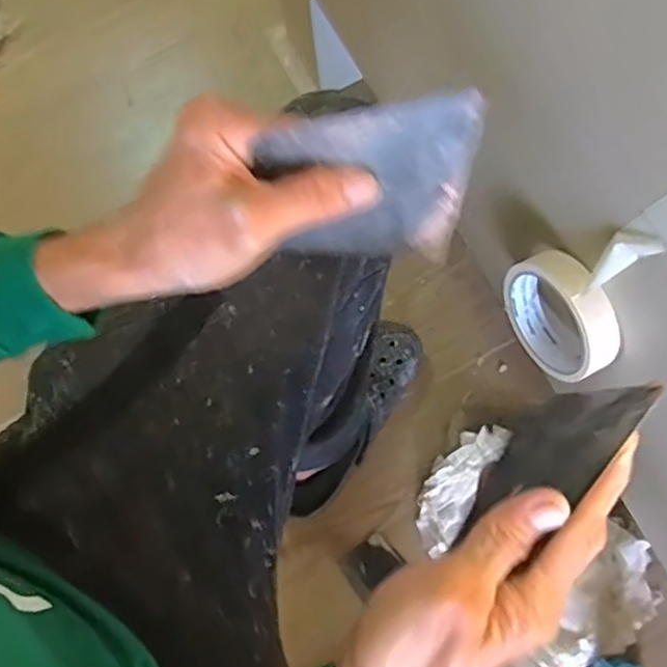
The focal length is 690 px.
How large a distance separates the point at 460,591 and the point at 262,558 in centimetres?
21.8

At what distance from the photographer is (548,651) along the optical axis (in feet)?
2.369

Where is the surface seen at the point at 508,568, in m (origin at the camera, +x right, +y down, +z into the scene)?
(0.071, 0.095, 0.282)

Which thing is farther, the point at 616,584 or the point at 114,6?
the point at 114,6

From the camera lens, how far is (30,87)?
1007mm

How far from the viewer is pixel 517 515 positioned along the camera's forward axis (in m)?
0.285

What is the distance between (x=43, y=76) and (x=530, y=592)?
1004mm

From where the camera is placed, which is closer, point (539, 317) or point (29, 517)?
point (29, 517)

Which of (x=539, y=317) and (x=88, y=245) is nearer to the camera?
(x=88, y=245)

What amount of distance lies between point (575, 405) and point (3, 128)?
3.184 ft

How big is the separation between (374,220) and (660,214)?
152 millimetres

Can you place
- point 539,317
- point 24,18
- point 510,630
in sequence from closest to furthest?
point 510,630 < point 539,317 < point 24,18

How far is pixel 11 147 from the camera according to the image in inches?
40.84

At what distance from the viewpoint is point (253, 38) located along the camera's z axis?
101.4cm

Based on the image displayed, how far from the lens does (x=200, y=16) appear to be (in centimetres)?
101.8

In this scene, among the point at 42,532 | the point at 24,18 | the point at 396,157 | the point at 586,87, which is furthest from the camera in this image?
the point at 24,18

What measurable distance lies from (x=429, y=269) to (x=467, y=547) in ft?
2.099

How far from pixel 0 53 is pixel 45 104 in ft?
0.292

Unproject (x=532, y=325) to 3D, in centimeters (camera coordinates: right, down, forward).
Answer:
(15.6, -0.6, 54.3)

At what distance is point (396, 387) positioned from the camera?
81.4 cm

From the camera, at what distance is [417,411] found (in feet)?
2.790

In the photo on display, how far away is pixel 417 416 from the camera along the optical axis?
84.9 cm

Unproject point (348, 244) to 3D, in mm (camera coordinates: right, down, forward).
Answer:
(7, -46, 357)
